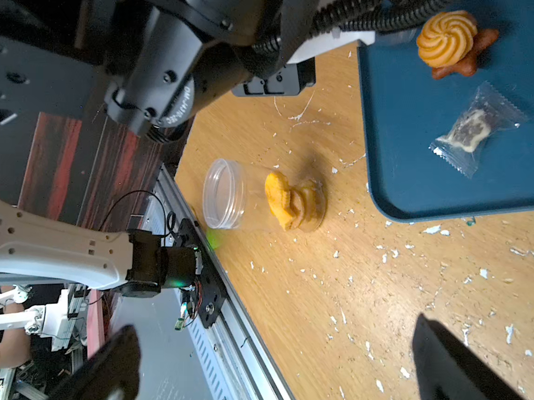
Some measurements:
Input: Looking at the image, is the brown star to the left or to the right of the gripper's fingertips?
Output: right
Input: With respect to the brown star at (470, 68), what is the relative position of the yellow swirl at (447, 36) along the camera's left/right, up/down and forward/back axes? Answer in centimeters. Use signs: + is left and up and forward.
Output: (+2.7, +1.8, -1.6)
